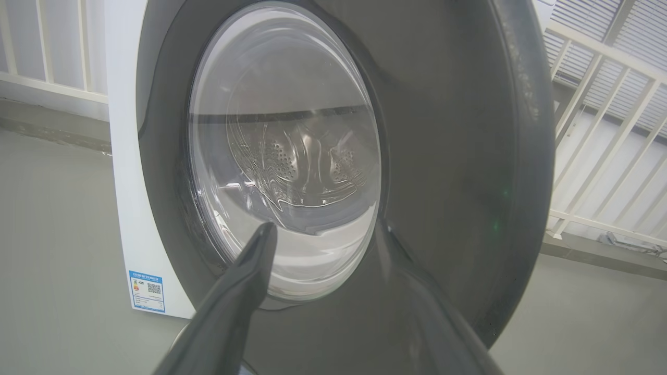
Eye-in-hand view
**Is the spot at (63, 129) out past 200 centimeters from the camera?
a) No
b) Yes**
a

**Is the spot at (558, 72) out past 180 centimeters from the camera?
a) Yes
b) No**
b

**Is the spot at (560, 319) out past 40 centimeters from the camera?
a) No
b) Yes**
b

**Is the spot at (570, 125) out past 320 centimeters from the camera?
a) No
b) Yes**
a

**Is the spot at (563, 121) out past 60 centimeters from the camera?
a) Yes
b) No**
a

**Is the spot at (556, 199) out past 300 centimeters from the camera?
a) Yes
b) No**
b

